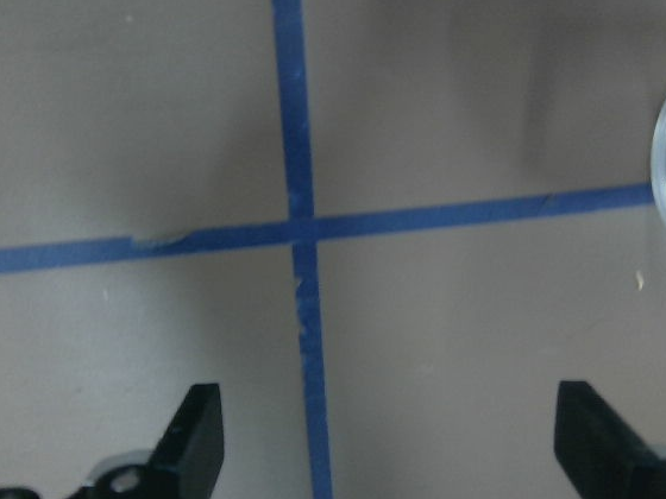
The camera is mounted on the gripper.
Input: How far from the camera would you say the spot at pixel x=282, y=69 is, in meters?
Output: 0.201
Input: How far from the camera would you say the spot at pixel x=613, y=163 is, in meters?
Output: 0.230
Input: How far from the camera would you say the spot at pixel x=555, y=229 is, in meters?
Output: 0.240
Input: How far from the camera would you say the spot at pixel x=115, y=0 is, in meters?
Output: 0.187
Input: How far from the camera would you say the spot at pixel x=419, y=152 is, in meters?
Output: 0.219
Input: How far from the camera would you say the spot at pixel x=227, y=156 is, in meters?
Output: 0.211
